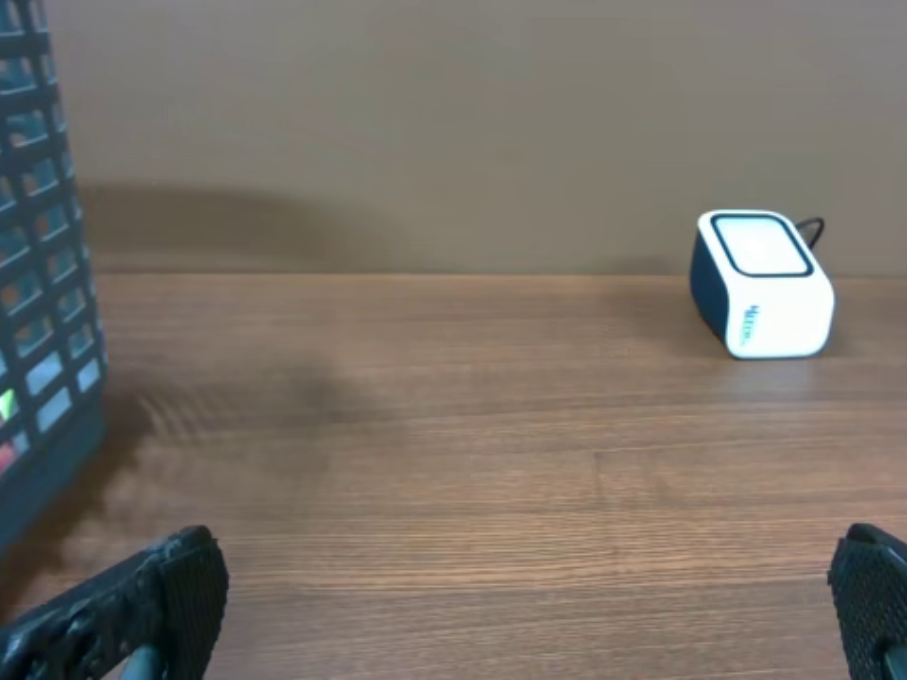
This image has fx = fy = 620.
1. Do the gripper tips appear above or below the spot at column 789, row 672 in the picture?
above
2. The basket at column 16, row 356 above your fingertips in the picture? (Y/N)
Y
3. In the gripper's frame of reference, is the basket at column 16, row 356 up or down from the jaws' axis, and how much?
down: 6.2 cm
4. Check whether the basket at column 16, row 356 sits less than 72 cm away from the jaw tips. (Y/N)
Y
